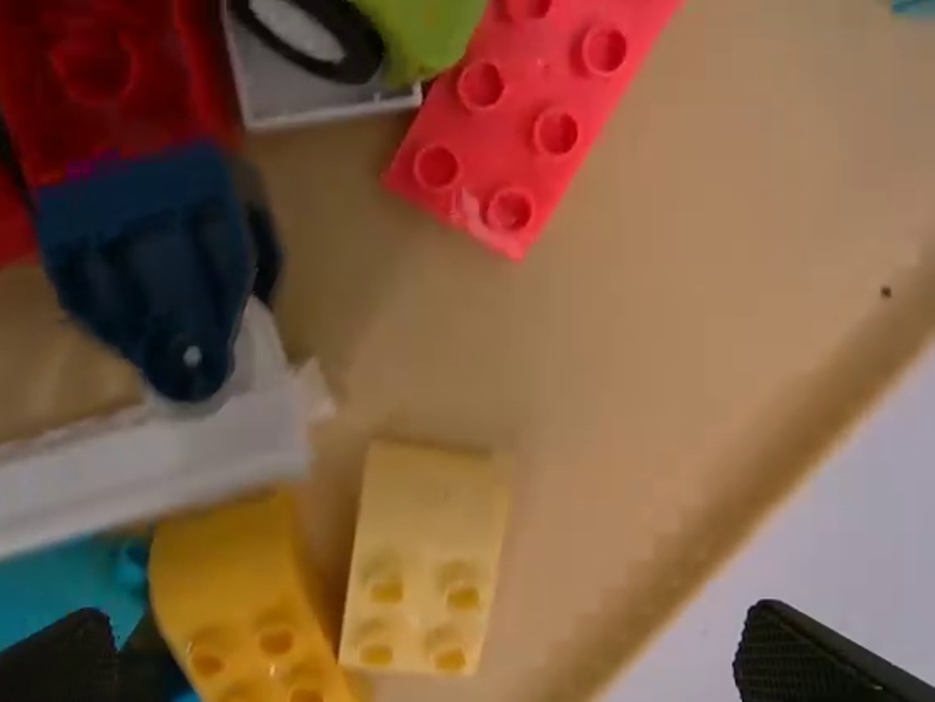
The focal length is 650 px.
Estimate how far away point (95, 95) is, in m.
0.105
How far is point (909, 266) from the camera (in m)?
0.146
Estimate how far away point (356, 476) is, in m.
0.155
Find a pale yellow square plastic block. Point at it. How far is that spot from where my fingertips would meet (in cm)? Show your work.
Where the fingertips would meet: at (430, 641), depth ≈ 9.5 cm
Pale yellow square plastic block: at (433, 516), depth ≈ 14.0 cm
Ahead = object depth − fingertip depth = 14.0 − 9.5 = 4.5 cm
Right of the fingertips ≈ 0.1 cm
Down from the fingertips ≈ -1.1 cm
Distance = √(ahead² + right² + down²) = √(4.5² + 0.1² + (-1.1)²) = 4.6 cm
